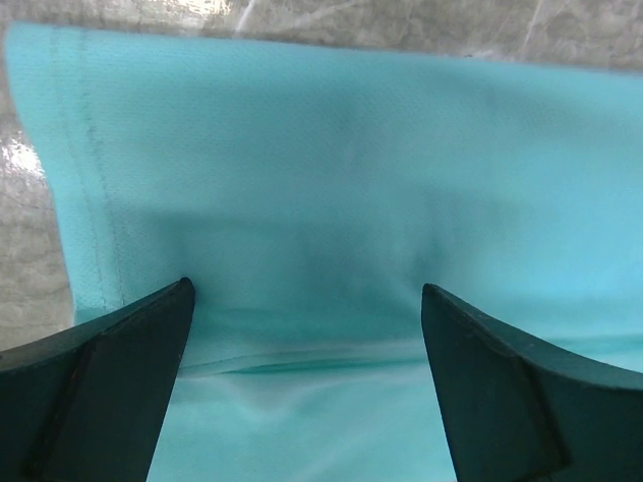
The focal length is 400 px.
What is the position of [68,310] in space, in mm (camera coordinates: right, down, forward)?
(-94, 26, 146)

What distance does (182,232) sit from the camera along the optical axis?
142 millimetres

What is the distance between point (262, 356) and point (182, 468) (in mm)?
76

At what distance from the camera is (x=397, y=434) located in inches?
8.21

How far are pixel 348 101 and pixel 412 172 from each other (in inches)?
1.42

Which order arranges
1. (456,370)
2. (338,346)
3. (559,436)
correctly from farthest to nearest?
(338,346)
(456,370)
(559,436)

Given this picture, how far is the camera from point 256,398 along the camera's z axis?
6.97 inches

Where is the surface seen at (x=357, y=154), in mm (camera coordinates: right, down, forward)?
(13, -31, 143)

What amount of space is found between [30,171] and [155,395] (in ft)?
0.265

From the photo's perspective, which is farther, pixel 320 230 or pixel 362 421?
pixel 362 421

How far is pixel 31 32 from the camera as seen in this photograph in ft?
0.362

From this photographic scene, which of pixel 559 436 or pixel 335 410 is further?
pixel 335 410

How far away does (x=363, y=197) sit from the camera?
15.0 cm

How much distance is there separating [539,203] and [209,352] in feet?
0.492

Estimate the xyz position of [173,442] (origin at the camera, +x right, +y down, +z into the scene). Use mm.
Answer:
(-68, 92, 180)

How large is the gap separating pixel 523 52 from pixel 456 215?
0.063m

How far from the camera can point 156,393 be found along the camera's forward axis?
0.386 ft

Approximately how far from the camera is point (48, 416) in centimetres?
7.2

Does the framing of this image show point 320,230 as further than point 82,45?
Yes

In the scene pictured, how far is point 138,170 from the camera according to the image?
5.16 inches

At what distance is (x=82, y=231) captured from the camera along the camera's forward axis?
0.135 meters

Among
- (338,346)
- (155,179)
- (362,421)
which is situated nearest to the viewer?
(155,179)

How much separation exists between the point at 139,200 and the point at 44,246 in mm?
37
